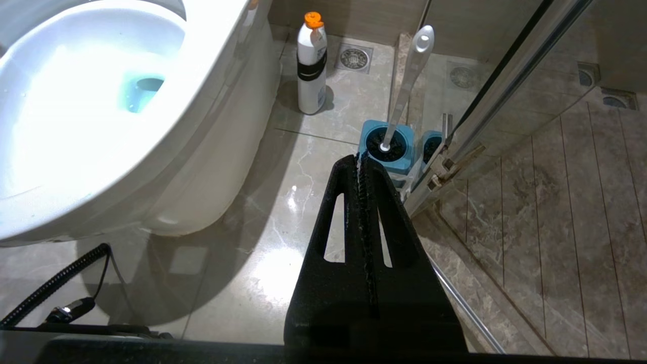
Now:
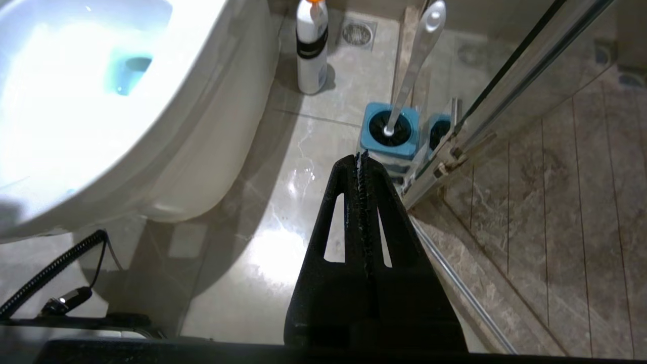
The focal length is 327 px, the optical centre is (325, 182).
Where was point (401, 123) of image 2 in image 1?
[397, 139]
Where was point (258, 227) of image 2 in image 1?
[259, 241]
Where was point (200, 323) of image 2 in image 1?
[200, 336]
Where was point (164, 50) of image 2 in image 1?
[175, 71]
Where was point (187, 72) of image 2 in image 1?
[198, 88]
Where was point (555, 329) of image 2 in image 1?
[553, 342]
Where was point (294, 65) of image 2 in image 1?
[295, 87]
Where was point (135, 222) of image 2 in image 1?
[139, 236]
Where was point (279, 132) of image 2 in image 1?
[280, 150]
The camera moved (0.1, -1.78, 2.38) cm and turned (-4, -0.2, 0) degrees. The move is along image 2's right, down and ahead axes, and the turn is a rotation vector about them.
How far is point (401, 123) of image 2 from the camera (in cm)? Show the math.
In image 1: (397, 139)
Lens distortion: small
With the camera's turn undone = (397, 139) rotated by (4, 0.2, 0) degrees = (399, 115)
Parallax in y = 115 − 123 = -8 px, too small to triangulate
Estimated depth ≈ 60.0 cm
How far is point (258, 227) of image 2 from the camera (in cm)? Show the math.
In image 1: (259, 241)
Lens distortion: small
With the camera's turn undone = (259, 241) rotated by (4, 0.2, 0) degrees = (261, 218)
Parallax in y = 218 − 227 = -9 px, too small to triangulate
Estimated depth ≈ 69.9 cm
